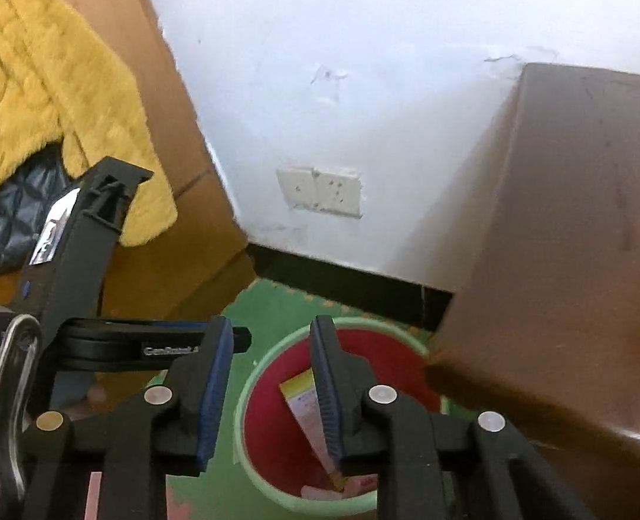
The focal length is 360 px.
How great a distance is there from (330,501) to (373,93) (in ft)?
1.626

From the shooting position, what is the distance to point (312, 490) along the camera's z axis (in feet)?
1.548

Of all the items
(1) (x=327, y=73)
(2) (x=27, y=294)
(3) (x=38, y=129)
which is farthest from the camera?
(1) (x=327, y=73)

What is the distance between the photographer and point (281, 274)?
2.990ft

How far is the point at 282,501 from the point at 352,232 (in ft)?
1.597

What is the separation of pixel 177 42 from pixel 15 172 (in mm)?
413

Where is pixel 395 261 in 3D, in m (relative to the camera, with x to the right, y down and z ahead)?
(0.140, 0.004, 0.666)

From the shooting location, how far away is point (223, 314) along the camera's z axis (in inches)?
35.73

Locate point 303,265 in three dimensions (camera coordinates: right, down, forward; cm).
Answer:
(-3.7, 1.3, 83.6)

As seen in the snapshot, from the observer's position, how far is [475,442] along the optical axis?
0.070m

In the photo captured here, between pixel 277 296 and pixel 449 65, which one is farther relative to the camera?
pixel 277 296

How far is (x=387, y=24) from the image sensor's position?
1.281 ft

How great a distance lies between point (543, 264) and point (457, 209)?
427 mm

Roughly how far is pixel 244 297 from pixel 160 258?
0.284 m

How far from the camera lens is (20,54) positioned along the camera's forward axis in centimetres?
30.6

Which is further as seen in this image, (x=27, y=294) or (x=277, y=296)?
(x=277, y=296)

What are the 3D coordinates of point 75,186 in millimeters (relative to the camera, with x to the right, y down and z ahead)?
(-133, -38, 164)

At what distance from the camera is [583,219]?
0.127m

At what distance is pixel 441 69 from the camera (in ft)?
1.298

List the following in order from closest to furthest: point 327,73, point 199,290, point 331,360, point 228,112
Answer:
point 331,360
point 327,73
point 228,112
point 199,290

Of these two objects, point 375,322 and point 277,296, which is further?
point 277,296

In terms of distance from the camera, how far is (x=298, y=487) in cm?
47.7

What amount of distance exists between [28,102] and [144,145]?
20.3 cm
